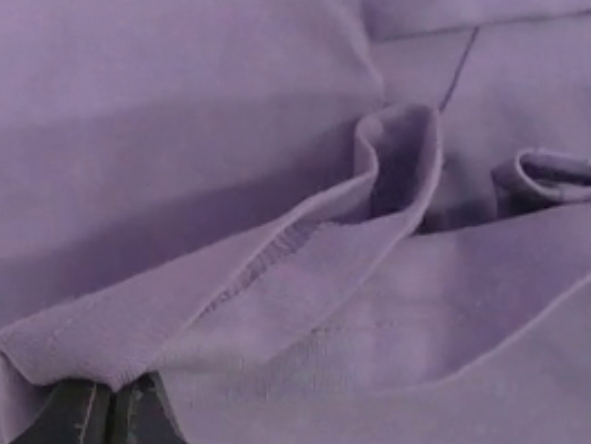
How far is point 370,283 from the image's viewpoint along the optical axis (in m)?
0.21

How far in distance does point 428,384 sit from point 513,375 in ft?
0.12

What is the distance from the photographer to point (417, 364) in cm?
21.7

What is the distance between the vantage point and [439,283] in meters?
0.22

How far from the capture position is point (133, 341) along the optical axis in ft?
0.44

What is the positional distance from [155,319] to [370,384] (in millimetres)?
93

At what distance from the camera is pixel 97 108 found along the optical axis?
0.20 m

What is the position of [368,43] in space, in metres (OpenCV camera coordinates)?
(0.018, -0.045, 0.225)

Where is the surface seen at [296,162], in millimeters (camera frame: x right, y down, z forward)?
(0, -15, 221)

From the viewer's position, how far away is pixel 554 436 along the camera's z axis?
0.831 feet

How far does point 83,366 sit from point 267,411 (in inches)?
3.56

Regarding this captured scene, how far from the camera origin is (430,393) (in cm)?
23.4

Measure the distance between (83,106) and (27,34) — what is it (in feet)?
0.07

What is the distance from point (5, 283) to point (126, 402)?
0.306ft

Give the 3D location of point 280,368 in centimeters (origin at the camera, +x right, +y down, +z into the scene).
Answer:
(-0.4, 3.4, 20.7)

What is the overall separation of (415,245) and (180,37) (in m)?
0.07

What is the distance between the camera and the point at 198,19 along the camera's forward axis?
8.20 inches

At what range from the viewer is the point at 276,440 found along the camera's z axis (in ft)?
0.72
